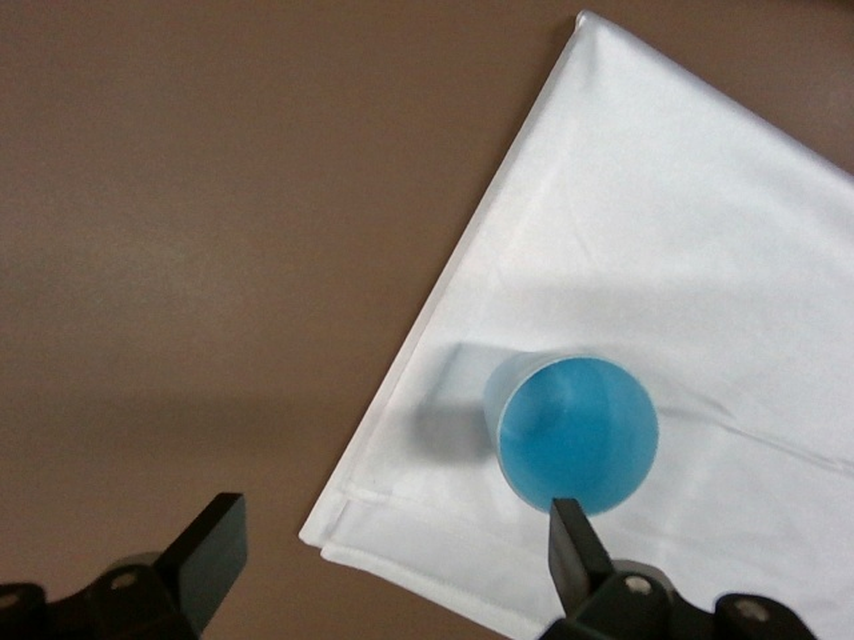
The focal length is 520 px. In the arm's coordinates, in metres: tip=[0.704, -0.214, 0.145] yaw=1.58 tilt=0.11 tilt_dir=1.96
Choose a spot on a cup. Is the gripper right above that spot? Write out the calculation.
Cup: pixel (577, 431)
Where the gripper would land: (389, 419)
Gap right in the image ≈ 0.110 m
Gap up in the image ≈ -0.008 m
Image right, in the arm's axes = (cos(yaw), sin(yaw)) = (cos(1.58), sin(1.58)) = (-0.009, 1.000)
Image up, in the arm's axes = (-sin(yaw), cos(yaw)) = (-1.000, -0.009)
Move = gap right × image right + gap up × image up = 0.110 × (-0.009, 1.000) + (-0.008) × (-1.000, -0.009) = (0.007, 0.110) m
New position = tip + move = (0.704, -0.214) + (0.007, 0.110) = (0.711, -0.104) m
Distance to move = √(0.007² + 0.110²) = 0.110 m
Lined up (within 0.02 m)? 0.110 ≥ 0.02, so no
